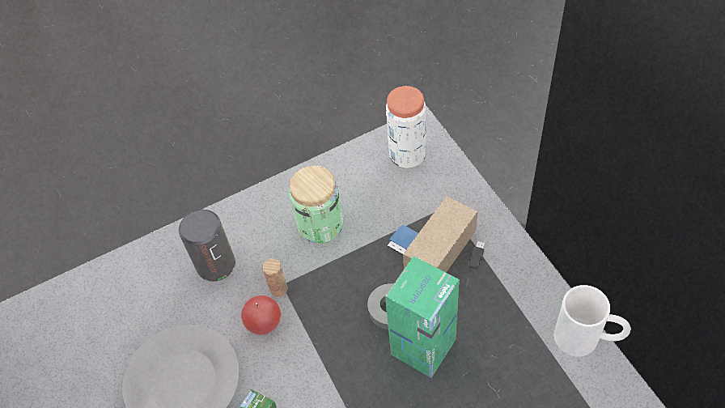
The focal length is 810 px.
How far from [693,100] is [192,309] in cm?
87.2

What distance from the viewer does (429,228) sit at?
1293mm

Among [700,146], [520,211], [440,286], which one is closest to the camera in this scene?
[440,286]

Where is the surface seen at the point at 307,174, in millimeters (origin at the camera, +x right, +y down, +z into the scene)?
(-88, -47, 1291)

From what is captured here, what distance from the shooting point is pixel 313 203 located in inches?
49.77

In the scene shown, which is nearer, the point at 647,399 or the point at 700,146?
the point at 647,399

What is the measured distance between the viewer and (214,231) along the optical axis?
1243 mm

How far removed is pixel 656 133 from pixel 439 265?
19.18 inches

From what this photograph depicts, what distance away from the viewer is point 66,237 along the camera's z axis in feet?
7.394

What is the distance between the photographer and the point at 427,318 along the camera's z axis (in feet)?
3.468

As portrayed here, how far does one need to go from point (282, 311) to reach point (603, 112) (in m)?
0.734

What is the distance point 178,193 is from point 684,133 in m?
1.433

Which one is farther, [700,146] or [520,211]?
[520,211]

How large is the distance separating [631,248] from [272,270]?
0.826 metres

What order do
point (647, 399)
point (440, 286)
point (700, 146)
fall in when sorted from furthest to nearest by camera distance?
point (700, 146)
point (647, 399)
point (440, 286)

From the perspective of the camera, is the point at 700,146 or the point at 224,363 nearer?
the point at 224,363

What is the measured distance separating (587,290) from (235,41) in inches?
69.82

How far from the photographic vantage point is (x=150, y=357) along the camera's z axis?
1.254m

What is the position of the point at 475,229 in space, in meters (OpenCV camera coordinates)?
(0.187, 0.042, 1.345)

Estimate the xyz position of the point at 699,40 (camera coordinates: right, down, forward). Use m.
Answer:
(0.510, -0.247, 1.226)

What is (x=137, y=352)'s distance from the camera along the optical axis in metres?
1.256

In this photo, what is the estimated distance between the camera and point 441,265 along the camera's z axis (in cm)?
126.5

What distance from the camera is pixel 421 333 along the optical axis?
3.621ft
